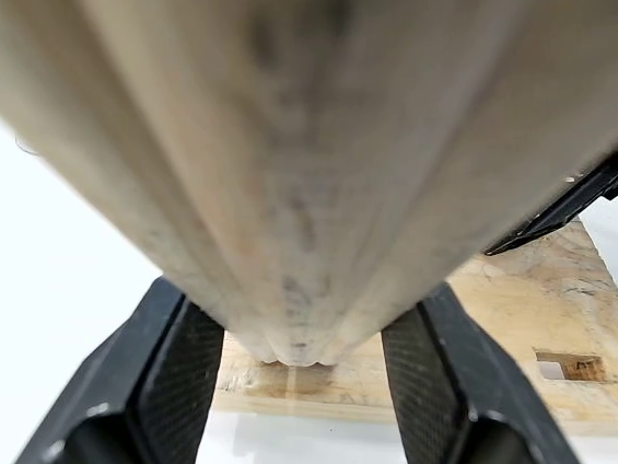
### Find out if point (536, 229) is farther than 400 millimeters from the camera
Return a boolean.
false

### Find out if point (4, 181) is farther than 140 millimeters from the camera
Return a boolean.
true

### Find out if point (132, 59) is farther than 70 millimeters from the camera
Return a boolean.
false

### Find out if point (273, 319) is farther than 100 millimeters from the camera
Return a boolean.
false

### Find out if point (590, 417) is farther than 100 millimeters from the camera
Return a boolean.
true

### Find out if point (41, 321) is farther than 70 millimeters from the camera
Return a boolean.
true

